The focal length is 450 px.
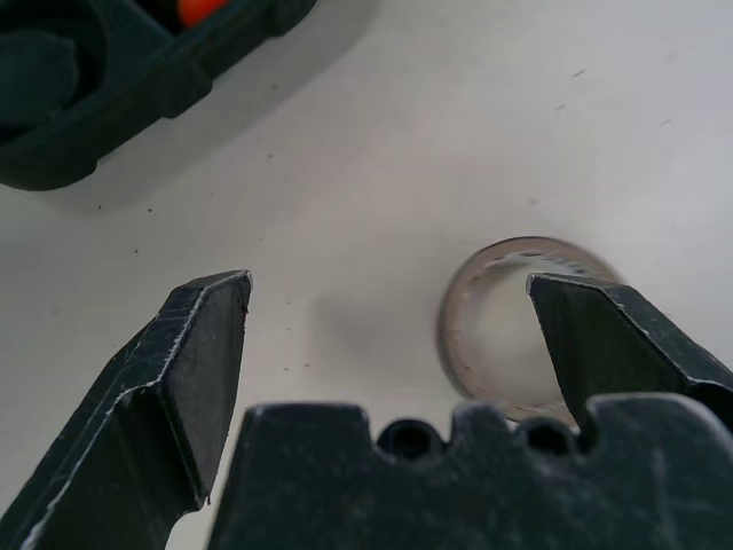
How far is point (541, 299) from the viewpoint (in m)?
0.101

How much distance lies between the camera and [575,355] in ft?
0.286

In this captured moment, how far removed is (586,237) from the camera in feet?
0.453

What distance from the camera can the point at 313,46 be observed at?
0.513 feet

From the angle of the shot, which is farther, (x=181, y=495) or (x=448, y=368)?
(x=448, y=368)

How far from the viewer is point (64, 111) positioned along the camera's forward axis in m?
0.125

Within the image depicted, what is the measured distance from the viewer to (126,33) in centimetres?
13.6

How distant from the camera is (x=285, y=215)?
144 mm

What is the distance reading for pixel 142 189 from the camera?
0.147 meters

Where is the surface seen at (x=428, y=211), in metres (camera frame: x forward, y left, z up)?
(0.143, -0.021, 0.019)

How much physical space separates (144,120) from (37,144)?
0.103ft

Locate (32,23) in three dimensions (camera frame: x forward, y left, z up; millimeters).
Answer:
(143, 105, 79)

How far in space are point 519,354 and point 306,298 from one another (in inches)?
2.50

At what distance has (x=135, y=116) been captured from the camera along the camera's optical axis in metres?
0.137

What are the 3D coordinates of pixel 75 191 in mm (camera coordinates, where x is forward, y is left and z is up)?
(148, 95, 27)

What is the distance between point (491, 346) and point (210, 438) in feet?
0.275

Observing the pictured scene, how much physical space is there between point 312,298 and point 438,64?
0.090 meters

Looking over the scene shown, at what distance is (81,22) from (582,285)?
0.161m

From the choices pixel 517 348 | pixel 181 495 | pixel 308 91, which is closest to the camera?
pixel 181 495

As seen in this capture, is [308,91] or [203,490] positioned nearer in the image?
[203,490]

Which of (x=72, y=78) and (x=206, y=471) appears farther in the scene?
(x=72, y=78)

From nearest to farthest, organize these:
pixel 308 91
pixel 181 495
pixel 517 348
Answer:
pixel 181 495
pixel 517 348
pixel 308 91

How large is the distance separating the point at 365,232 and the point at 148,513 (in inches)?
3.86
